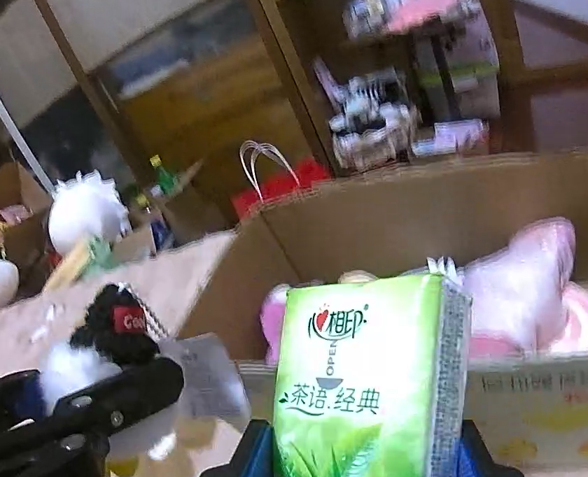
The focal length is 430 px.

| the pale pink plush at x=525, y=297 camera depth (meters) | 0.182 |
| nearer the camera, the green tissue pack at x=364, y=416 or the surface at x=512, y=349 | green tissue pack at x=364, y=416 |
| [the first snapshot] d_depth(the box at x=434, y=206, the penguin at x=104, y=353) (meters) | 0.120 |
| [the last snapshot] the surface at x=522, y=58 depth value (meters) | 1.682 |
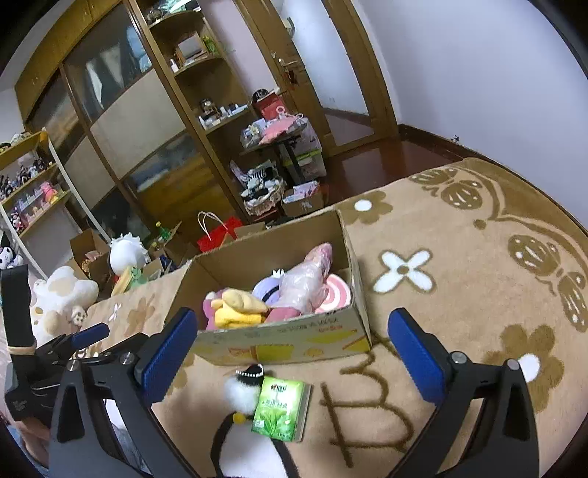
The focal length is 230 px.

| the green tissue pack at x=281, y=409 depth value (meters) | 0.197 |
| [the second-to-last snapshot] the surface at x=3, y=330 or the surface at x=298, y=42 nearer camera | surface at x=3, y=330 |
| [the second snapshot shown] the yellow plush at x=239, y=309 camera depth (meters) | 0.233 |
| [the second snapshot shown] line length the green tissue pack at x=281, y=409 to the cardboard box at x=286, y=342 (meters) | 0.079 |
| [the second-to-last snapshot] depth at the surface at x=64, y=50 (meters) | 1.323 |
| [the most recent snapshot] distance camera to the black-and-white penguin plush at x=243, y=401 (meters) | 0.211 |
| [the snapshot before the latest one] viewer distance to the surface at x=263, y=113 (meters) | 1.471 |
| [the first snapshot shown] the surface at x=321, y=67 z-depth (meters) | 1.446 |
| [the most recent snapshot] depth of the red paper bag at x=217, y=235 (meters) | 0.986 |
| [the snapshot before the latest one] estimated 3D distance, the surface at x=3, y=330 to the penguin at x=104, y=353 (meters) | 0.805 |
